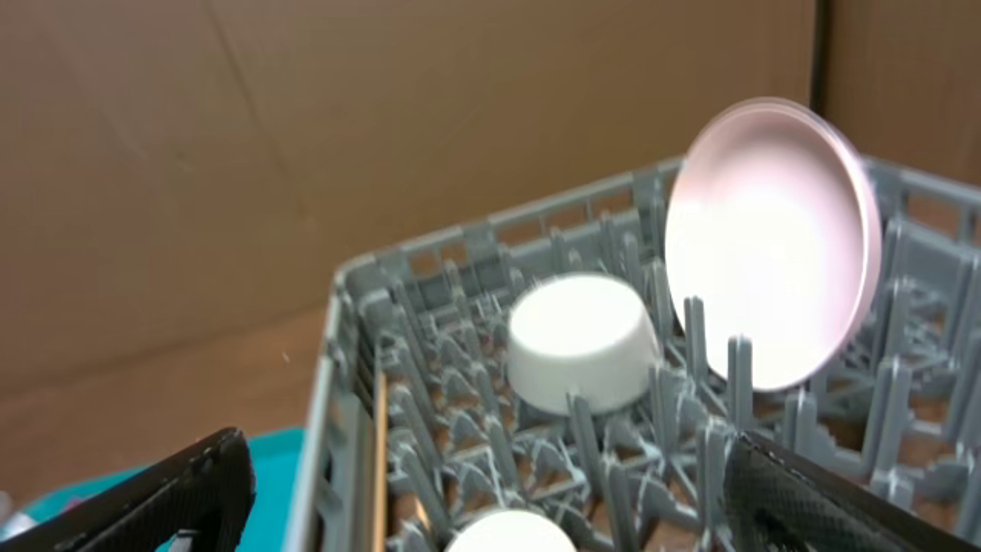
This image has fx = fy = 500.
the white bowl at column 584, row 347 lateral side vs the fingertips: right
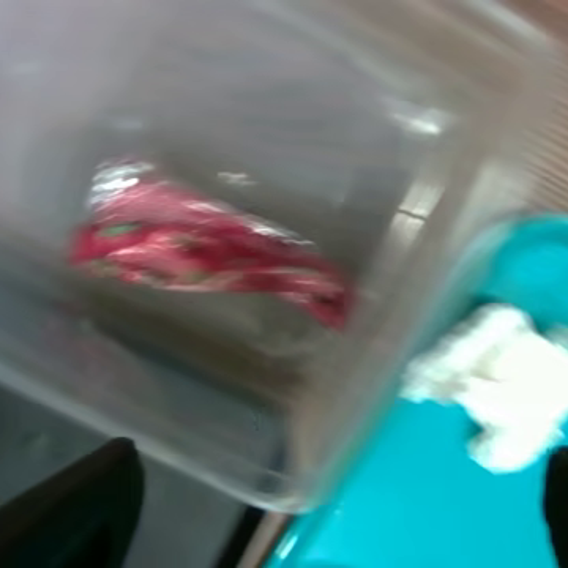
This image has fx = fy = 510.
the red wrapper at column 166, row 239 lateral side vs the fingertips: left
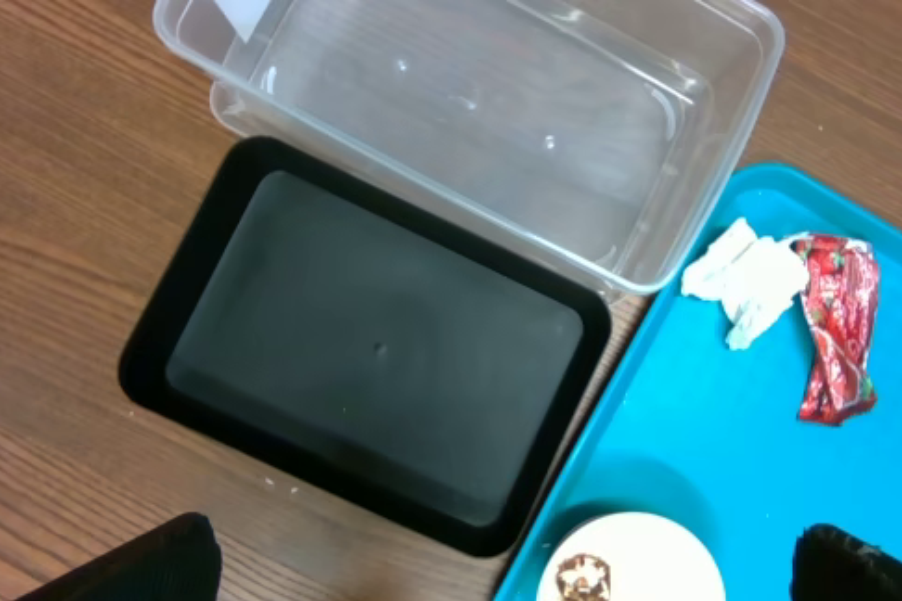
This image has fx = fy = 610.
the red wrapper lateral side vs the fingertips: right
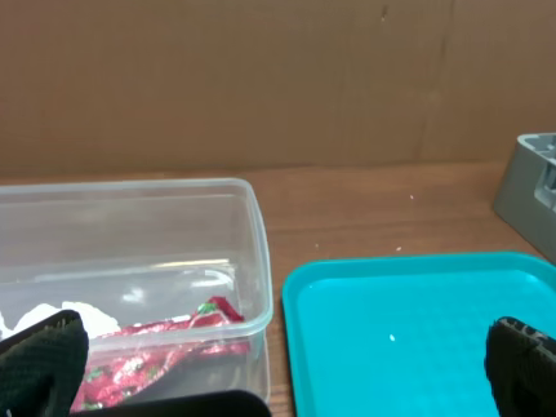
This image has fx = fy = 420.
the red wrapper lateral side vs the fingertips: left
